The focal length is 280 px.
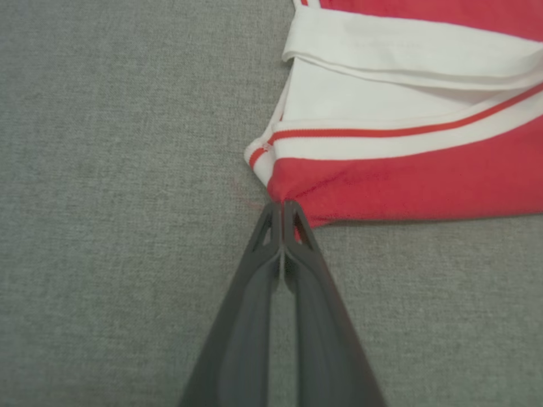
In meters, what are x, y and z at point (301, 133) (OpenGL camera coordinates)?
(0.013, 0.032, -0.124)

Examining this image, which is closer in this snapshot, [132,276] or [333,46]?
[132,276]

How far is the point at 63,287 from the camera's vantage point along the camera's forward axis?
4.28 inches

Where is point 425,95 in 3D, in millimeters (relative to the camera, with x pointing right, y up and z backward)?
(78, 55, -137)

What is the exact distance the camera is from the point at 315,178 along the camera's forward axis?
0.117 metres

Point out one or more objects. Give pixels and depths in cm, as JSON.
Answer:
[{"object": "white sleeve", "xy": [392, 102], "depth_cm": 13.5}]

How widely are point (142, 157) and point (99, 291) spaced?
0.193ft

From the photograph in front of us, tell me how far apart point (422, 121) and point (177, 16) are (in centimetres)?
14.6

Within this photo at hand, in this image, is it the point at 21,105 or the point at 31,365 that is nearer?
the point at 31,365

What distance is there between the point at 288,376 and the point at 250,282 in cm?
6.0

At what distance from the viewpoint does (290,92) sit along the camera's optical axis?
13.3 centimetres

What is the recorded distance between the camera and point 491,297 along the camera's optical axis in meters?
0.116

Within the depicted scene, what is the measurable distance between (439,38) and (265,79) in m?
0.097

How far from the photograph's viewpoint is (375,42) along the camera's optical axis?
0.458ft

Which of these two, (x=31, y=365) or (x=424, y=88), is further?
(x=424, y=88)

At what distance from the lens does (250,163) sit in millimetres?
123

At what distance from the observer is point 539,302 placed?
0.381 ft

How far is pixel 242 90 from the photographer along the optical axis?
0.449 feet
